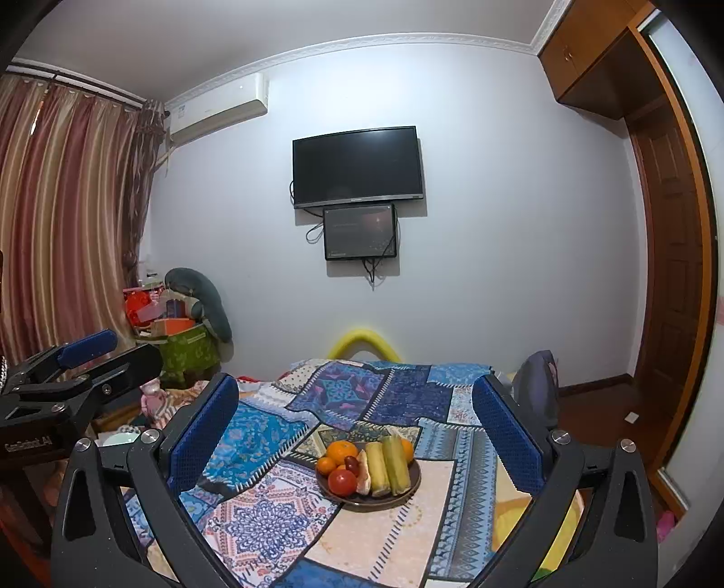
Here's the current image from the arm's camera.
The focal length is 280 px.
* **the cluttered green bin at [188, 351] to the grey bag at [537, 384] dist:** 80.2 inches
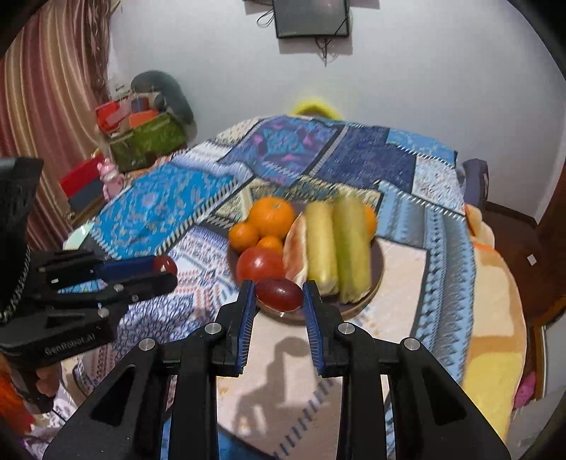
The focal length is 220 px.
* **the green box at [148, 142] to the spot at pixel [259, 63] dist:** 34.5 inches
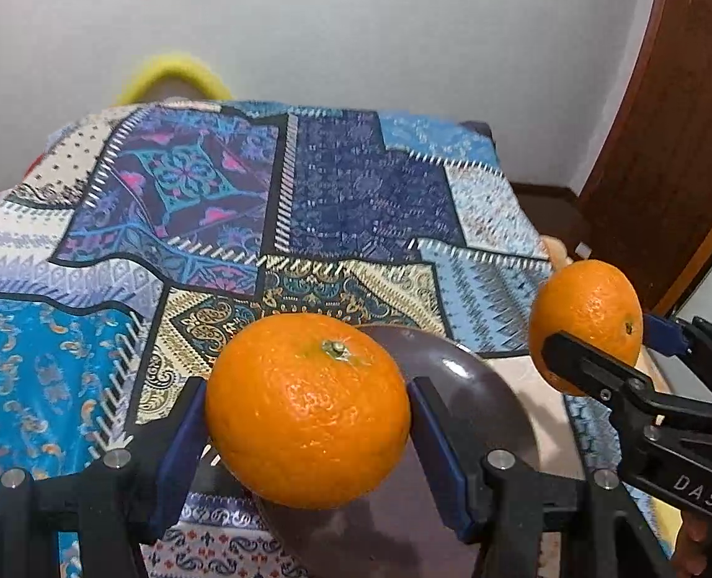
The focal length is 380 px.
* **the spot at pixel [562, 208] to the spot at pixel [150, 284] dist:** 86.8 inches
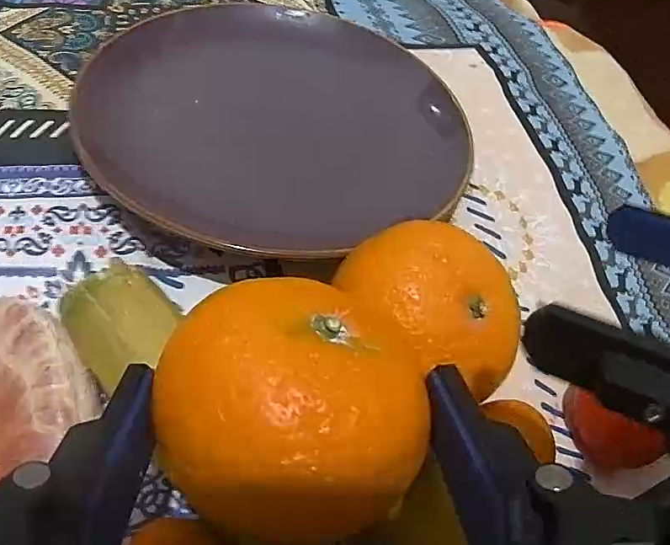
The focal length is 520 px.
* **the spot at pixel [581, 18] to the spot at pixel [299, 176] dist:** 88.0 inches
